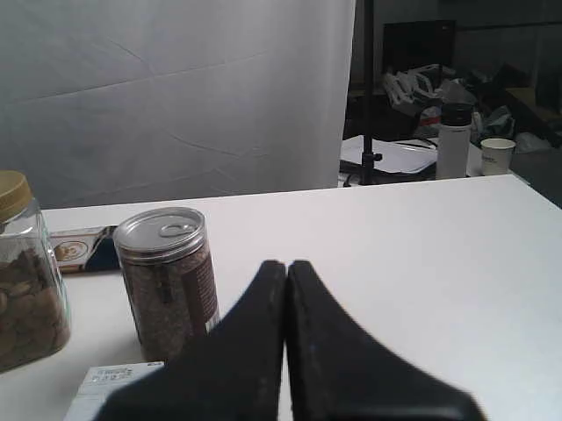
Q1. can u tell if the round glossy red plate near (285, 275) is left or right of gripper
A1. not found

